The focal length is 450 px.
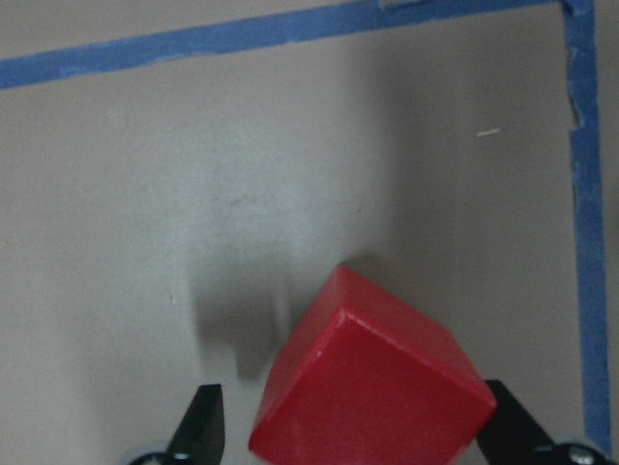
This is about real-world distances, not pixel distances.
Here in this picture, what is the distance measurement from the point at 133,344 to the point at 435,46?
6.01 inches

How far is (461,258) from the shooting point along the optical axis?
16.1cm

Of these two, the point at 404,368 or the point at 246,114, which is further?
the point at 246,114

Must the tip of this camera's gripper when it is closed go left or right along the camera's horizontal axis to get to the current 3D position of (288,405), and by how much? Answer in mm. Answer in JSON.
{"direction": "left", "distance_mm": 19}

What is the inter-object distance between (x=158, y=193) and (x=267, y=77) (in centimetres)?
5.7

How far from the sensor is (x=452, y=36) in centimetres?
15.0

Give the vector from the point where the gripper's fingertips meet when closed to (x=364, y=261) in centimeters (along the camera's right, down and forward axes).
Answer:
(0.6, -4.8, 0.2)

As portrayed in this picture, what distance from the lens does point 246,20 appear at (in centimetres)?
15.1

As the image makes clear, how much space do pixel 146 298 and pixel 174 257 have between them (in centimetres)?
2.0

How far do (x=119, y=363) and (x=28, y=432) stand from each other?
50 millimetres

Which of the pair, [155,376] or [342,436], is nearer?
[342,436]

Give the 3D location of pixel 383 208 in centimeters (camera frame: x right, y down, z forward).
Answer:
(2.5, -0.9, 15.9)

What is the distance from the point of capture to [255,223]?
162 mm

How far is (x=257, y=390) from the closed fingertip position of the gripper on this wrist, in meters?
0.035

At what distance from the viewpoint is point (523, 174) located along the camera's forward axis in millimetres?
156

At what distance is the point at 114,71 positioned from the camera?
0.509 ft

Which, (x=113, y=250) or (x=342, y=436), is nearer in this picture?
(x=342, y=436)

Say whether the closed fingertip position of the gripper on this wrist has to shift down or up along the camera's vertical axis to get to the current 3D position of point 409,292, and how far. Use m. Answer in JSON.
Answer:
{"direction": "up", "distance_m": 0.036}

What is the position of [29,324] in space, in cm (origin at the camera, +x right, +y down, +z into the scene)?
(-10.8, 3.4, 17.1)

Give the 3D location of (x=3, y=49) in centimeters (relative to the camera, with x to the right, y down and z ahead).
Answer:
(-10.8, -6.4, 15.5)

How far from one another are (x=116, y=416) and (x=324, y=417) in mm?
102

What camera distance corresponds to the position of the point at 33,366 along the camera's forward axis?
174mm

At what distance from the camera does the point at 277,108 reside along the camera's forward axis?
0.509ft

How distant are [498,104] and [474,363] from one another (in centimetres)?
9.4

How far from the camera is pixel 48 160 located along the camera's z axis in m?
0.161
